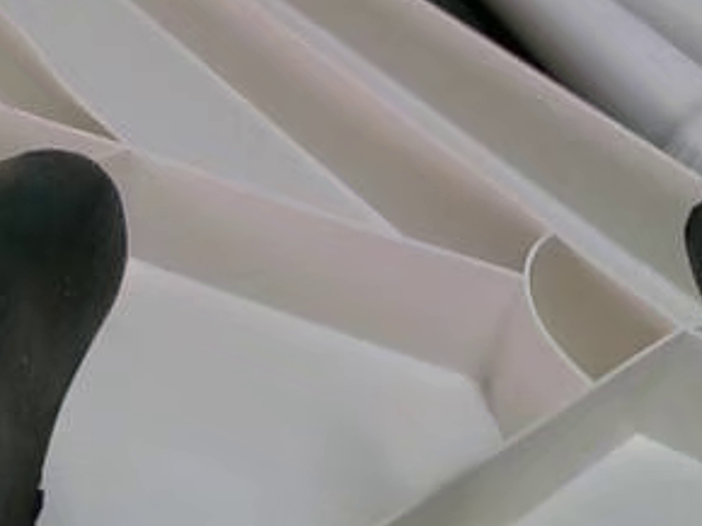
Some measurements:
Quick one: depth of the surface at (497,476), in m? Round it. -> roughly 0.18 m
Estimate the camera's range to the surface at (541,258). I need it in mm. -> roughly 220 mm
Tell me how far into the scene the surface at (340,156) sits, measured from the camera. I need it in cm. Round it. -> roughly 26 cm
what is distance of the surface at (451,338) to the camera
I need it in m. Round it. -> roughly 0.22 m
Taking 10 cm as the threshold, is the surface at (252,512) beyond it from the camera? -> yes
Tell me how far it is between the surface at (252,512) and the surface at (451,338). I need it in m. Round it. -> roughly 0.06 m
